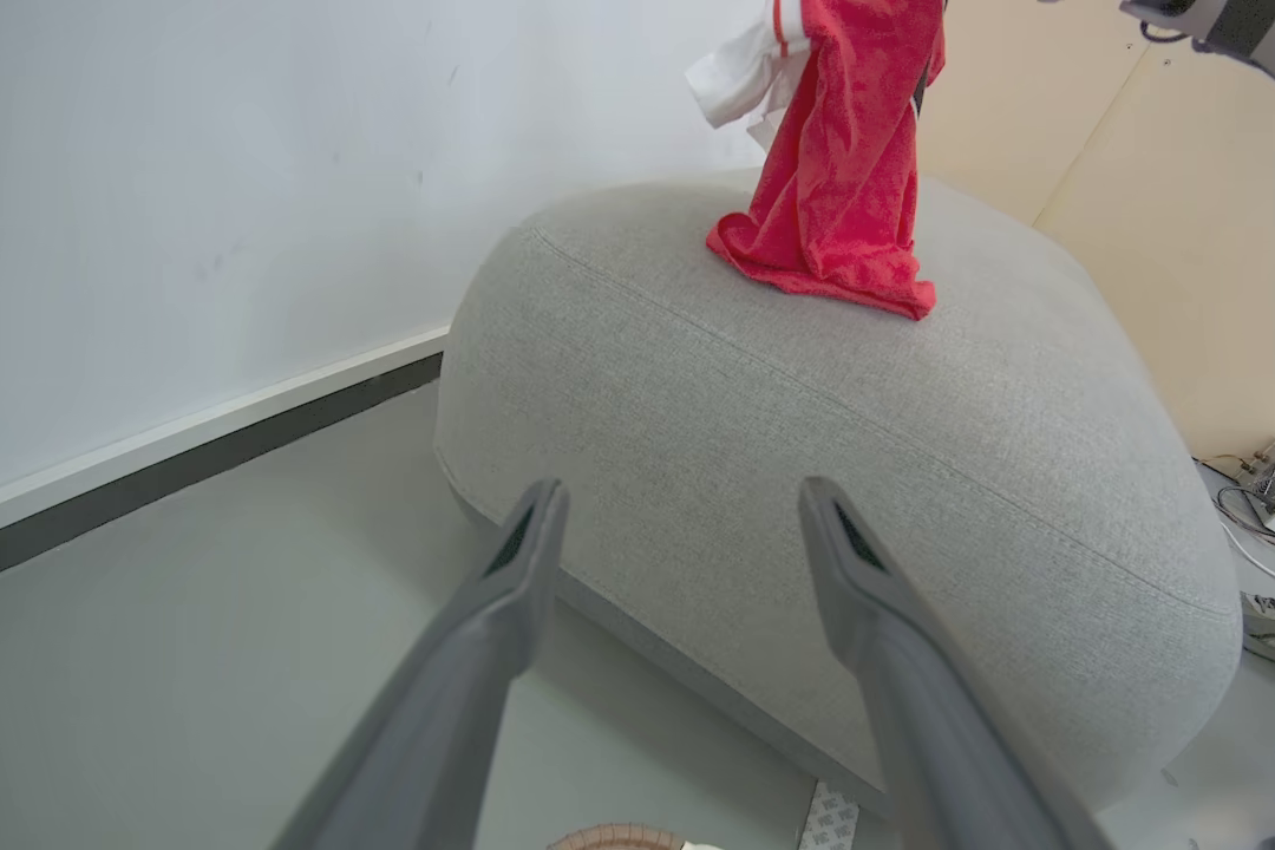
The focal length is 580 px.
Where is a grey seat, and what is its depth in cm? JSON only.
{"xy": [856, 471], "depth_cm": 32.7}
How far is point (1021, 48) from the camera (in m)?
1.151
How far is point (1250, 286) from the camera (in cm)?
114.3
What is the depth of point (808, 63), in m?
0.322
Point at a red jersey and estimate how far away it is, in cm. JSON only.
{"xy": [844, 155], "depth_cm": 32.9}
